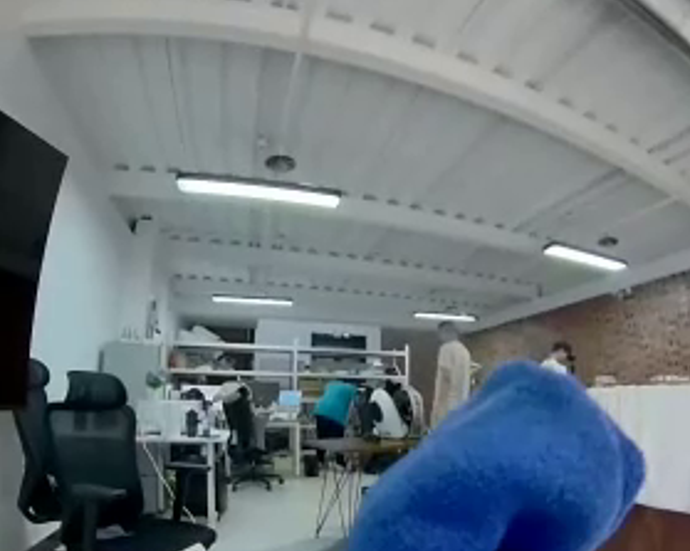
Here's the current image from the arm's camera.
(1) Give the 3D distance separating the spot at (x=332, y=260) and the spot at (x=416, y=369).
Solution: roughly 1.84m
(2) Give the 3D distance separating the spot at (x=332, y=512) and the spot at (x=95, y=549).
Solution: roughly 2.15m
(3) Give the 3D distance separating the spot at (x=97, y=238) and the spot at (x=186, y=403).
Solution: roughly 1.63m
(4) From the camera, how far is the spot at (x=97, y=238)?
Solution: roughly 2.97m
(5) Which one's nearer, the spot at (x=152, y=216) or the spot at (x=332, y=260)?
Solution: the spot at (x=152, y=216)
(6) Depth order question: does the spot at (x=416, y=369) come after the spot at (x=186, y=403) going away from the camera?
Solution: yes
